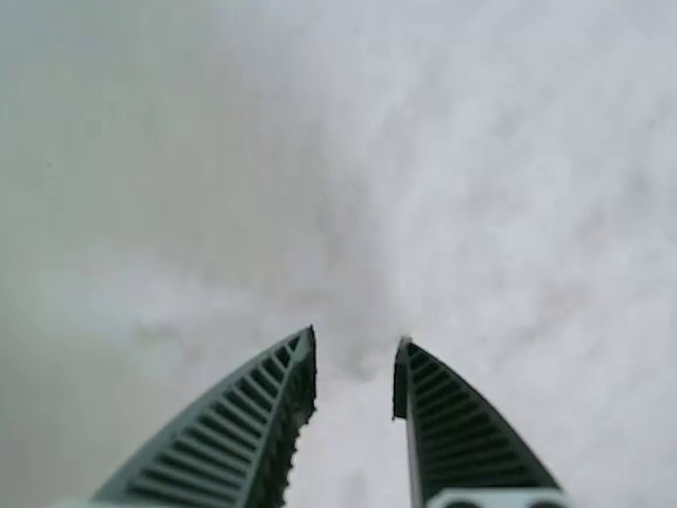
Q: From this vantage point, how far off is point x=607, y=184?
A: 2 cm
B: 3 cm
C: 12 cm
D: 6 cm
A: C: 12 cm
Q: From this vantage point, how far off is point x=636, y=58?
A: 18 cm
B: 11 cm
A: B: 11 cm
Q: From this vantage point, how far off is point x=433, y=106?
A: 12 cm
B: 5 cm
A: A: 12 cm
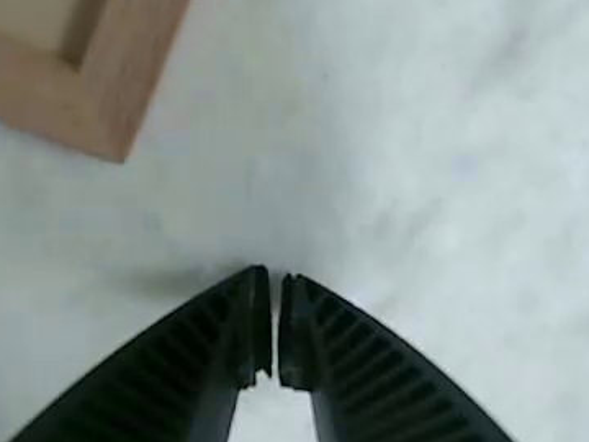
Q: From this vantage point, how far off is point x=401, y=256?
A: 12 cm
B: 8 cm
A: A: 12 cm
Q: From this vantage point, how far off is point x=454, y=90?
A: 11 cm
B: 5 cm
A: A: 11 cm
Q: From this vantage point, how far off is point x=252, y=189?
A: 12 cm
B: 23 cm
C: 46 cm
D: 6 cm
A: A: 12 cm
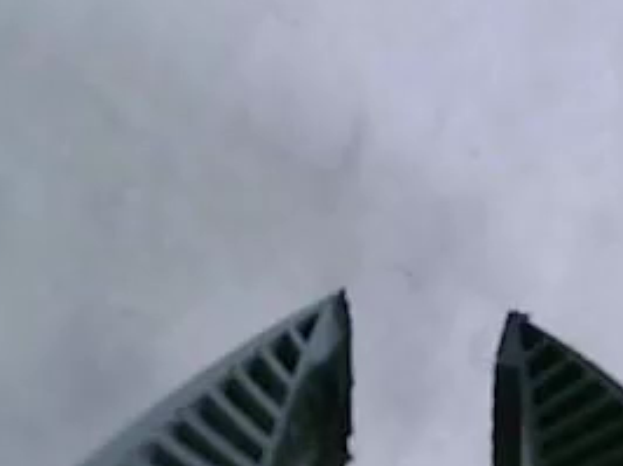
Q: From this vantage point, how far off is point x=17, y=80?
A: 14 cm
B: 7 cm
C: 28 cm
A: A: 14 cm
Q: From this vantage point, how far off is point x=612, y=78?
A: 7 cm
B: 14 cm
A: B: 14 cm
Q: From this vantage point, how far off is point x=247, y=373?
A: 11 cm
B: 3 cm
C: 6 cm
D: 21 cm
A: A: 11 cm
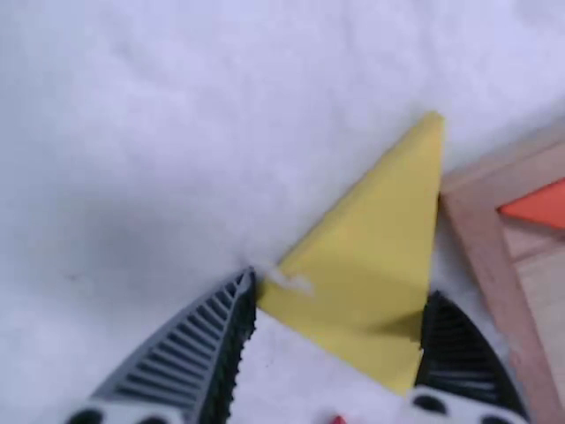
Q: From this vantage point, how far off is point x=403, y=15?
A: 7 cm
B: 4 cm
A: A: 7 cm
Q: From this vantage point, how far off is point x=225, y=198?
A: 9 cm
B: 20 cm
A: A: 9 cm
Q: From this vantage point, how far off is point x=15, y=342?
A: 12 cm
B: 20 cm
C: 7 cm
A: A: 12 cm
